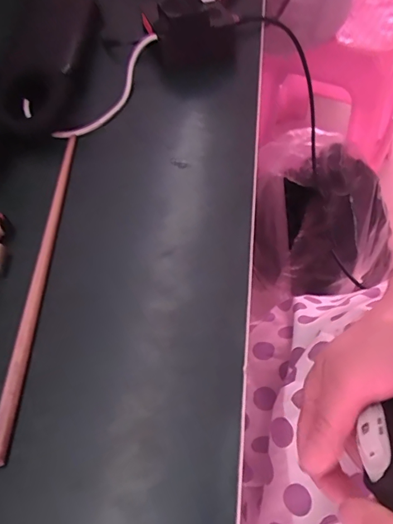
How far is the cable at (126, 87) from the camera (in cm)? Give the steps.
Opposite edges: (156, 34), (59, 138)
Actual span ≈ 12.2 cm
Span in the image = sqrt((156 - 59)^2 + (138 - 34)^2) = 142 px
Focal length ≈ 430 px
Depth = focal length * actual span / span in the image = 430 * 12.2 / 142 = 36.9 cm
